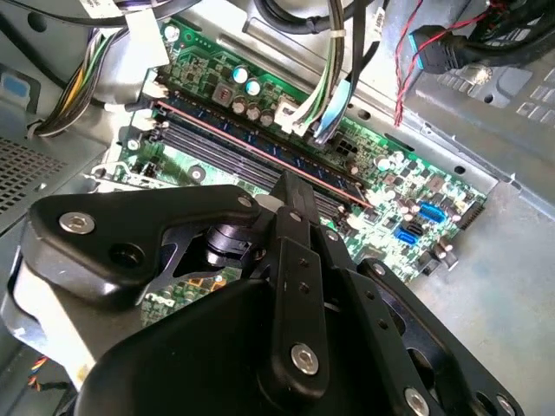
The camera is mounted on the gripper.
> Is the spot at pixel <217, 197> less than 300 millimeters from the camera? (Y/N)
Y
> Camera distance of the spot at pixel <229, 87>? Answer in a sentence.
The spot at pixel <229, 87> is at a depth of 198 millimeters.
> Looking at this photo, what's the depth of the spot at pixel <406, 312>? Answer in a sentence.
From the look of it, the spot at pixel <406, 312> is 102 millimeters from the camera.
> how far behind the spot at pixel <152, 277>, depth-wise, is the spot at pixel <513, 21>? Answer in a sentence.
The range offset of the spot at pixel <513, 21> beyond the spot at pixel <152, 277> is 76 millimeters.
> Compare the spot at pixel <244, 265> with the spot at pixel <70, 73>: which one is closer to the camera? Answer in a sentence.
Of the two, the spot at pixel <244, 265> and the spot at pixel <70, 73>, the one nearest the camera is the spot at pixel <244, 265>.
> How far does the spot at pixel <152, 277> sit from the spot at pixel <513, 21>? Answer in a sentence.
From the spot at pixel <513, 21> to the spot at pixel <152, 277> it is 176 millimeters.
